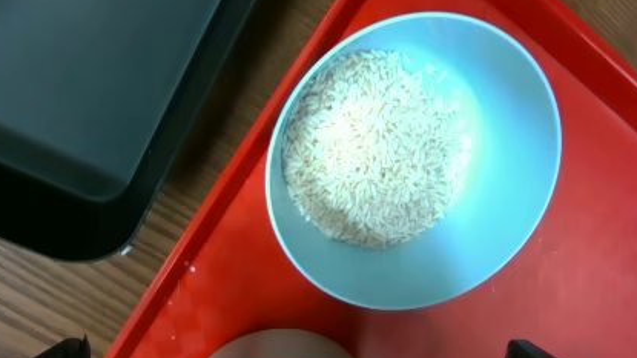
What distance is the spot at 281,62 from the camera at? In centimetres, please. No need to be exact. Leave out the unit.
22

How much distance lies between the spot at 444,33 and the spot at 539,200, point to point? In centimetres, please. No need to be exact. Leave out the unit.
8

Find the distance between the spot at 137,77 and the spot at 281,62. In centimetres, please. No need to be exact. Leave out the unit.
6

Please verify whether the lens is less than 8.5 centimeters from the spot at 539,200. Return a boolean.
False

